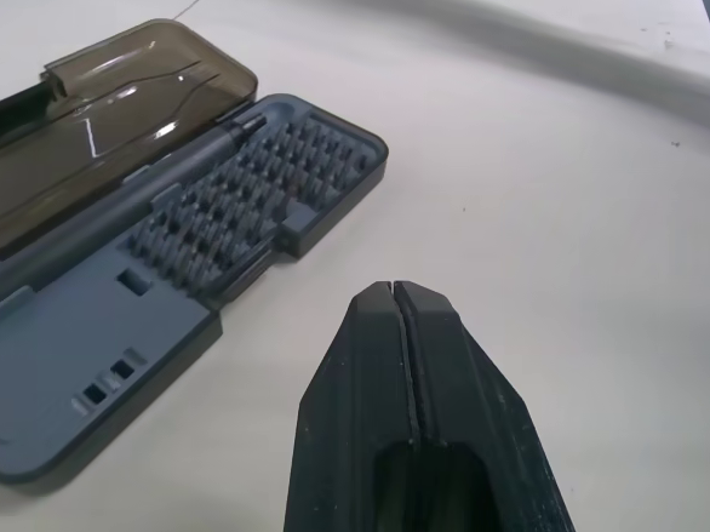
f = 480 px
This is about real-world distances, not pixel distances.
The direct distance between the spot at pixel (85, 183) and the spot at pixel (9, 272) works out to 5.6cm.
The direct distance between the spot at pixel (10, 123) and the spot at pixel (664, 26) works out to 47.0cm.
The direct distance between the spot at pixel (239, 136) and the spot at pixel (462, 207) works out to 11.7cm.
